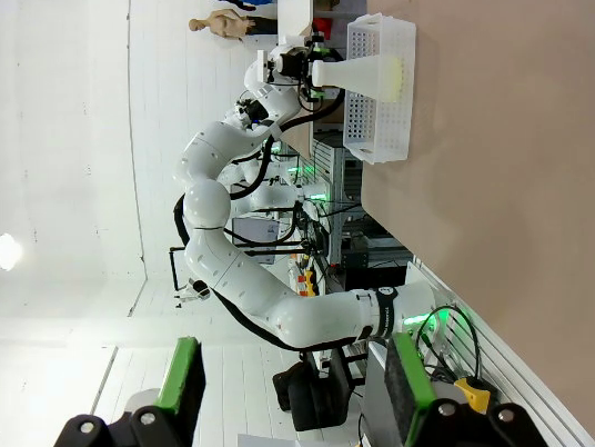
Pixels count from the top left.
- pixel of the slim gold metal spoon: not in this picture
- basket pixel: (x=384, y=81)
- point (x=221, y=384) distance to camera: 3.30 metres
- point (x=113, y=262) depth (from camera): 5.11 metres
